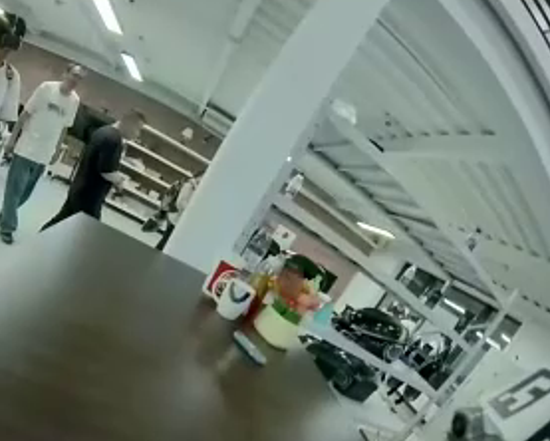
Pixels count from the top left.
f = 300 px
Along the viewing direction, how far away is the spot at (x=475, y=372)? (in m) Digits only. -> 3.93
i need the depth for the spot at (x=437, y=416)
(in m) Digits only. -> 3.89
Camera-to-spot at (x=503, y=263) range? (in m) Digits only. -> 3.76
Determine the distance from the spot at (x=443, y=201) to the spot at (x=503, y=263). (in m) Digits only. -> 1.28
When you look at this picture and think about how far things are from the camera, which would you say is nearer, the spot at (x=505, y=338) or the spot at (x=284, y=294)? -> spot at (x=284, y=294)
